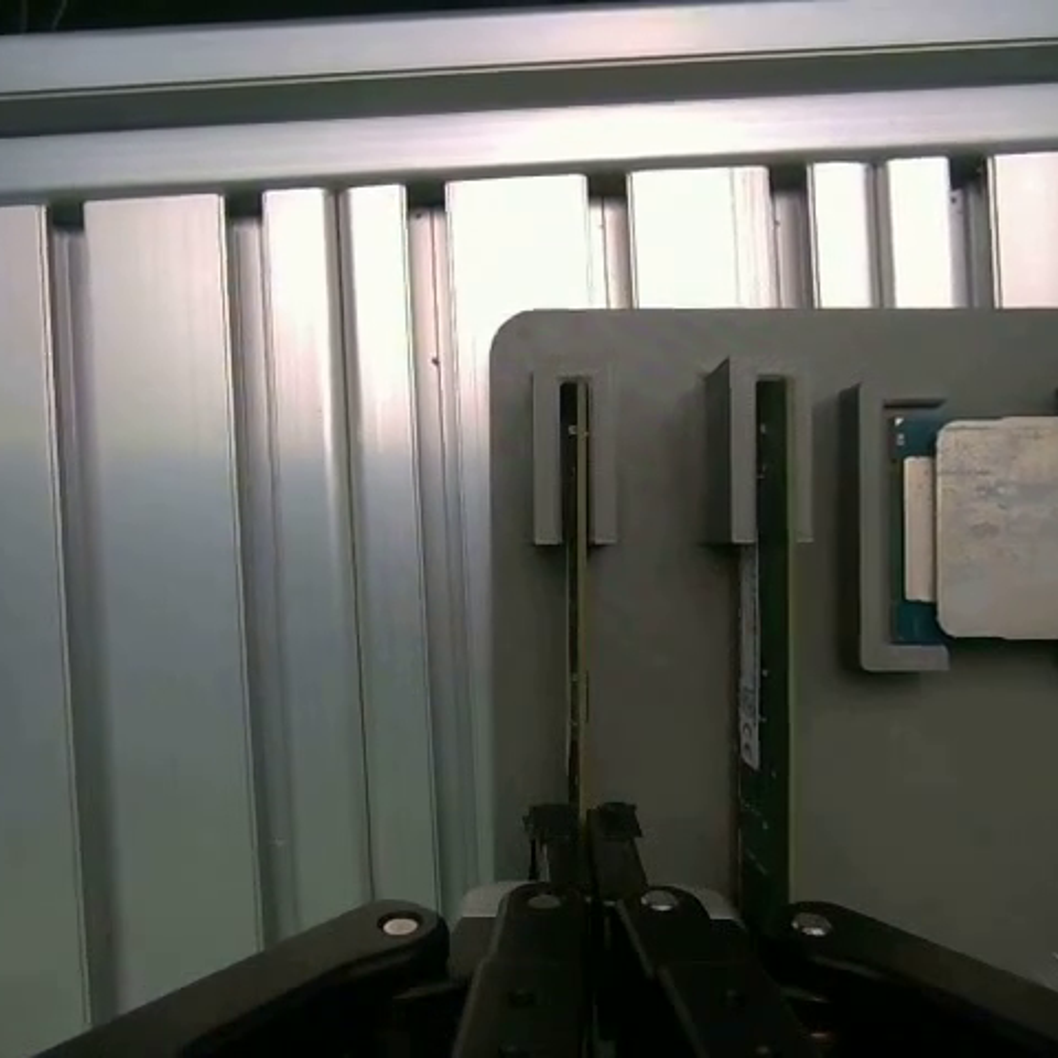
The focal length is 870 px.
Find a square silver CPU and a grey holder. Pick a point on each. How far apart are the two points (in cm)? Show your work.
Square silver CPU: pixel (1030, 530), depth ≈ 16.6 cm
Grey holder: pixel (668, 706), depth ≈ 18.0 cm
Gap across the image ≈ 7.7 cm
Depth gap = 18.0 - 16.6 = 1.4 cm
Total distance = sqrt(gap across the image^2 + depth gap^2) = sqrt(7.7^2 + 1.4^2) = 7.8 cm
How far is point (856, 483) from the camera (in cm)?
17.2
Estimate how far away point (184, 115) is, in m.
0.194
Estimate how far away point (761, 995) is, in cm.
8.3
